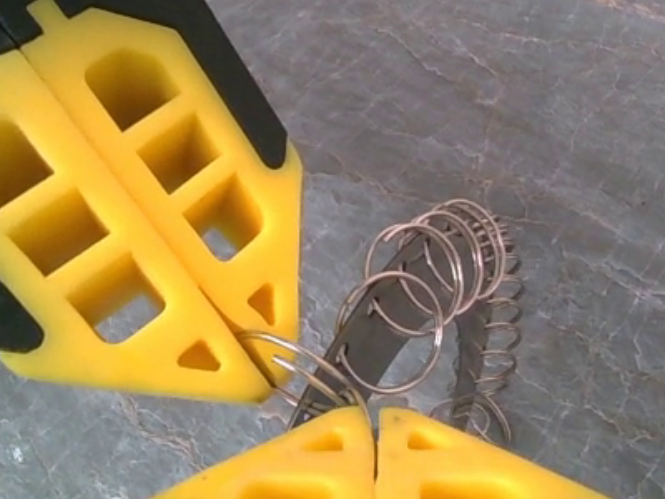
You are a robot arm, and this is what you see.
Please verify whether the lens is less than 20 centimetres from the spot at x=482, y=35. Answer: no
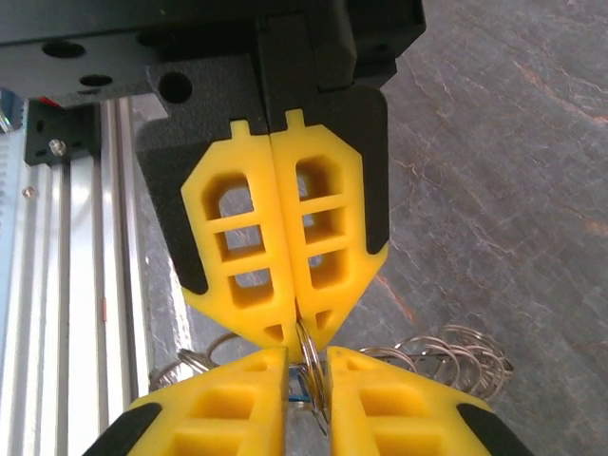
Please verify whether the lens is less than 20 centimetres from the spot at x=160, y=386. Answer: no
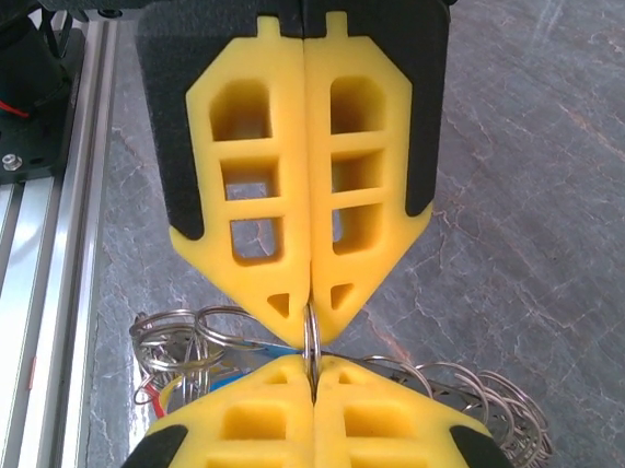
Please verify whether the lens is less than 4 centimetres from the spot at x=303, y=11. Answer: no
